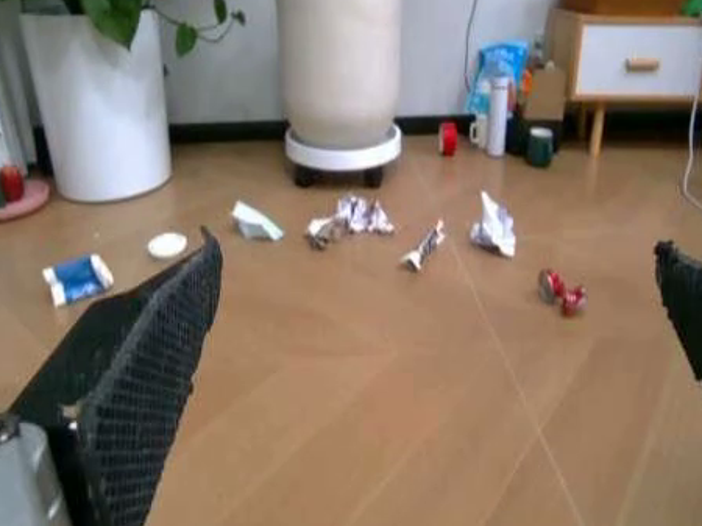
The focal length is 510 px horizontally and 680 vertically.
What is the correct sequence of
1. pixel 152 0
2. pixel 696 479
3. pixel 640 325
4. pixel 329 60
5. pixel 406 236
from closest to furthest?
pixel 696 479, pixel 640 325, pixel 406 236, pixel 329 60, pixel 152 0

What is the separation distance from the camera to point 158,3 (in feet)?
6.275

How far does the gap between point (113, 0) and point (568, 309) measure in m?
1.300

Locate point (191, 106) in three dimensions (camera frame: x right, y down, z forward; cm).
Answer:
(-63.6, -47.0, 204.2)

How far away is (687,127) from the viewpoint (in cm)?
211.7

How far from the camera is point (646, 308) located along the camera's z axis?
105.3 cm

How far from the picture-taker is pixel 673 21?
1.672 meters

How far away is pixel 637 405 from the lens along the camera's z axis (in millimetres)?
831

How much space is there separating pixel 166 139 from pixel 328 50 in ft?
2.055

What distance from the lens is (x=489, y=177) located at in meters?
1.692

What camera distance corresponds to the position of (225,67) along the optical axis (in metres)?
2.004

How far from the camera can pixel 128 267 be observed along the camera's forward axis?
1267 millimetres

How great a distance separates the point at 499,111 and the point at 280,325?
3.757 feet

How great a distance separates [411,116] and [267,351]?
4.274 feet

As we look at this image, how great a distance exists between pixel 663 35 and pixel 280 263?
147.4 cm

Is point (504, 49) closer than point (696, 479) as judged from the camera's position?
No

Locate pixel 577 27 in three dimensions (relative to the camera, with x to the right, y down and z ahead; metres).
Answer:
(0.807, -0.628, 1.716)

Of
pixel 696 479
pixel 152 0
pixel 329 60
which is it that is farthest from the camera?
pixel 152 0

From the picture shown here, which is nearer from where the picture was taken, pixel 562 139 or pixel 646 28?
pixel 646 28

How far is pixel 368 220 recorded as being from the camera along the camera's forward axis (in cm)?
139.6

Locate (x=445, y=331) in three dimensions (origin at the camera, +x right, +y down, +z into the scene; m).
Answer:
(0.194, 0.104, 1.018)

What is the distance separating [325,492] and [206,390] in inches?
11.46

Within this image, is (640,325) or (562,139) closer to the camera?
(640,325)
